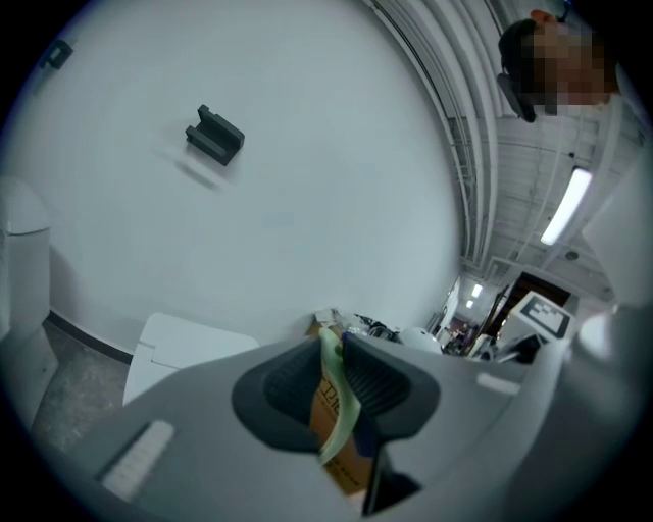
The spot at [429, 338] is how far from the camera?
Seen from the camera, the spot at [429, 338] lies at a depth of 25.4 inches.
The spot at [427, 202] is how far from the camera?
Measured from the camera, the spot at [427, 202] is 47.7 inches away.
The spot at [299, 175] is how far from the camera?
The distance from the camera to the spot at [299, 175] is 22.5 inches.
